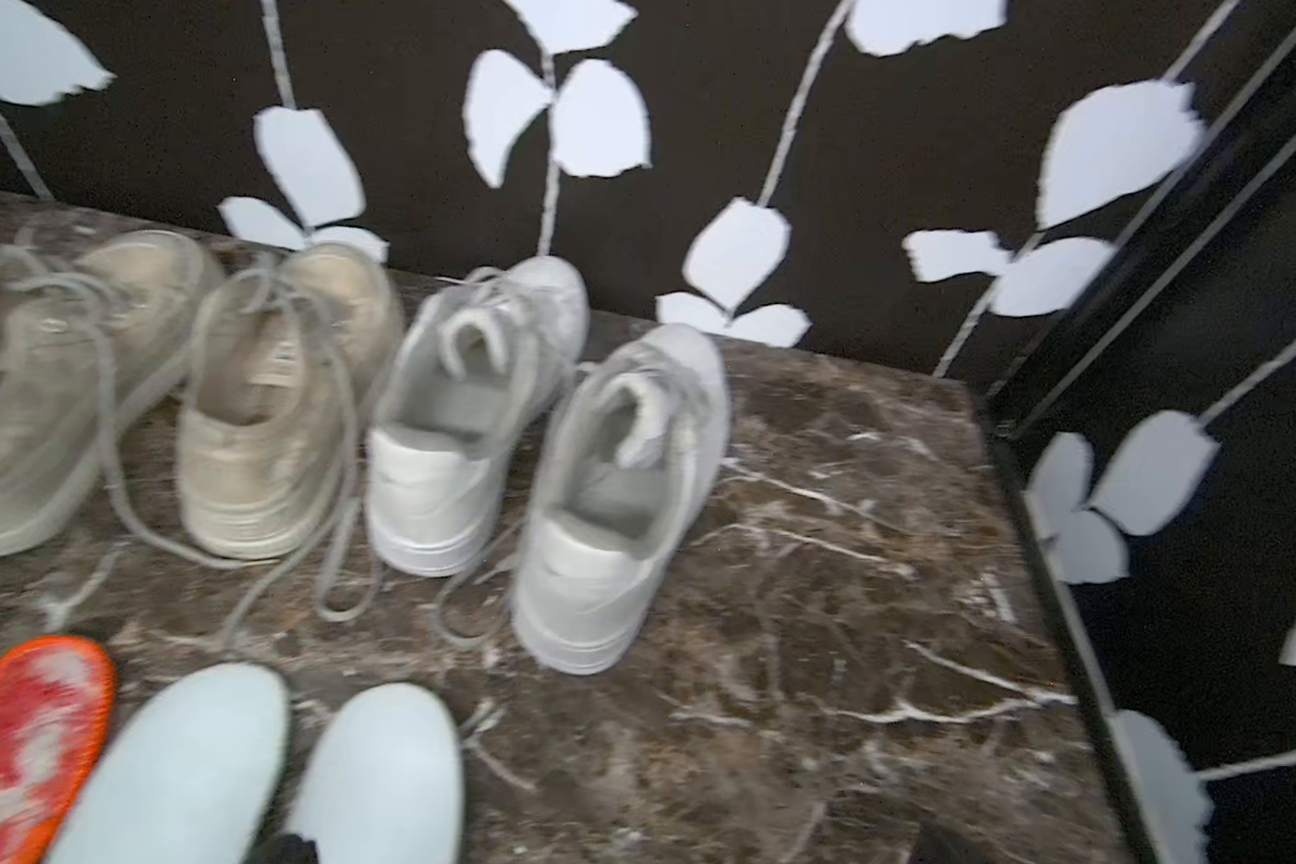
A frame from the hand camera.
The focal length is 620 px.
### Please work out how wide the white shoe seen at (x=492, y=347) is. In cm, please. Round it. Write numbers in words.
eight centimetres

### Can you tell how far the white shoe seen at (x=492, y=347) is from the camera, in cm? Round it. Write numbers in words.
thirty-five centimetres

